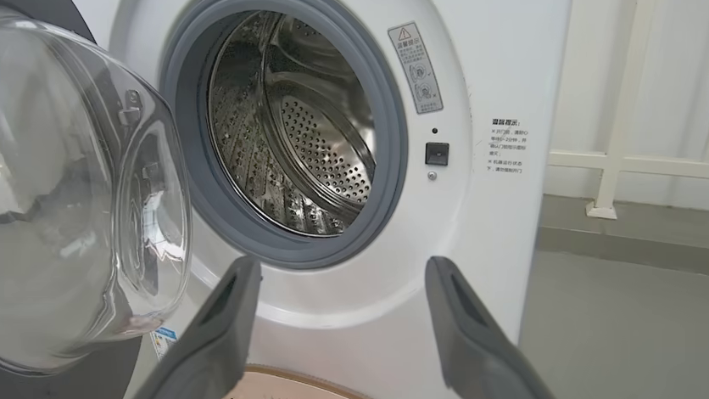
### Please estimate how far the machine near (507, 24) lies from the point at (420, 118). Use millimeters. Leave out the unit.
106

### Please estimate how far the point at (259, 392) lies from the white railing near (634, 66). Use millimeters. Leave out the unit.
998

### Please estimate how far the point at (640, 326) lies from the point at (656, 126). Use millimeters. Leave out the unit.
536

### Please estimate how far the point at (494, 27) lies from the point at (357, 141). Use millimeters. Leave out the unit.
460

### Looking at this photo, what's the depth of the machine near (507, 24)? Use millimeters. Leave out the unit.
321

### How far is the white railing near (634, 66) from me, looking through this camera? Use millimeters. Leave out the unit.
931

